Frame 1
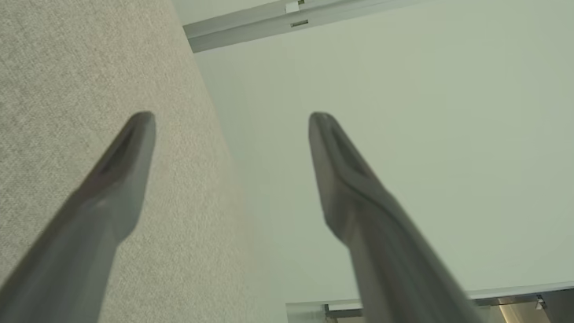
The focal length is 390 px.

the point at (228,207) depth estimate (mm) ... 458
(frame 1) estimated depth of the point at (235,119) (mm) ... 903
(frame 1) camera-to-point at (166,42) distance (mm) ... 336
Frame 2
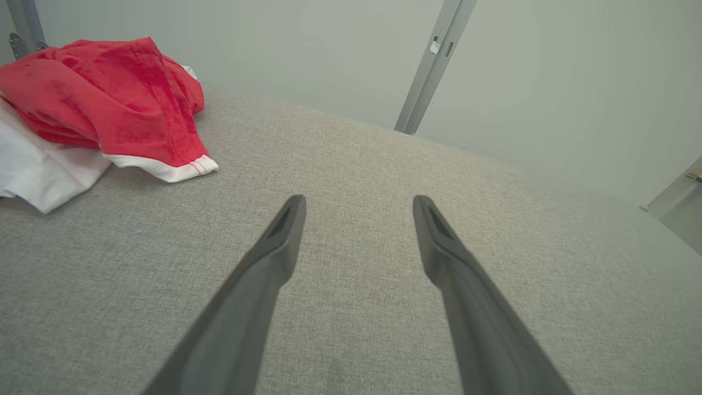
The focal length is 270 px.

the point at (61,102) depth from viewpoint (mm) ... 180
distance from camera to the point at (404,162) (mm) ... 362
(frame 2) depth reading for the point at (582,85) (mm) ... 712
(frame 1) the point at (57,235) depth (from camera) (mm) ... 65
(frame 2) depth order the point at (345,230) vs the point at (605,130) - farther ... point at (605,130)
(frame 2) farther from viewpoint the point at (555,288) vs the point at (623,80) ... point at (623,80)
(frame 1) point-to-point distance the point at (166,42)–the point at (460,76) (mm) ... 675
